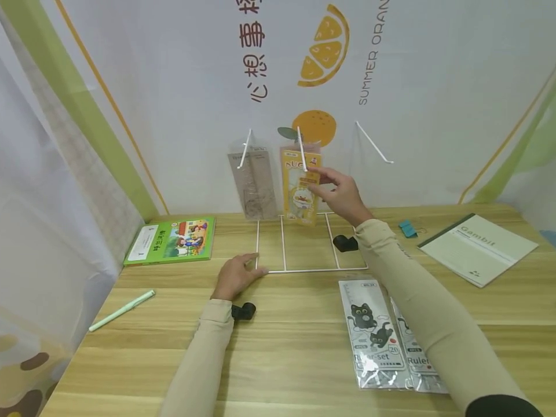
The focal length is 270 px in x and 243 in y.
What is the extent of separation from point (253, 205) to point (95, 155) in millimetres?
359

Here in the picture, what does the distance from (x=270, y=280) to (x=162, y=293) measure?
0.24 m

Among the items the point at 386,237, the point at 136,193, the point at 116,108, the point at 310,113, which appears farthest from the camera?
the point at 136,193

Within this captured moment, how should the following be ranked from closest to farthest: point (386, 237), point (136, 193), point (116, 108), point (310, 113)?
point (386, 237), point (116, 108), point (310, 113), point (136, 193)

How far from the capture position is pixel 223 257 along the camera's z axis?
664 millimetres

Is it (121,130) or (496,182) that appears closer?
(121,130)

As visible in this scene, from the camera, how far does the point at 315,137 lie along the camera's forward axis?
0.62 meters

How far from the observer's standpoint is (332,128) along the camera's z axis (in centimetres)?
60.2

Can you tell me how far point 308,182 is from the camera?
574 mm

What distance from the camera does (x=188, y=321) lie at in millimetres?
549

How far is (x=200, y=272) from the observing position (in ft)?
2.07

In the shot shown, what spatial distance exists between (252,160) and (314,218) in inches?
8.04

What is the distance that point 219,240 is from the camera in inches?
28.28

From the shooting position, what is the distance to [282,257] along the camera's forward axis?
0.66m

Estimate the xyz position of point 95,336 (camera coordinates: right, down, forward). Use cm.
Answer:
(-36.3, 28.3, 51.6)

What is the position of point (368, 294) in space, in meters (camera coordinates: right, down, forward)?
(0.184, 0.194, 0.561)

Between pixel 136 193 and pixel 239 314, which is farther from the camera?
pixel 136 193

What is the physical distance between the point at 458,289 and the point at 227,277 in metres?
0.46

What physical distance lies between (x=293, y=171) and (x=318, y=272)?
259 millimetres

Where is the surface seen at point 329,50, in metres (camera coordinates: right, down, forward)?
(0.090, -0.305, 0.476)

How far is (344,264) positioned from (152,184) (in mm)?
533

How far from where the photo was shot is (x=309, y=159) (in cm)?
53.8
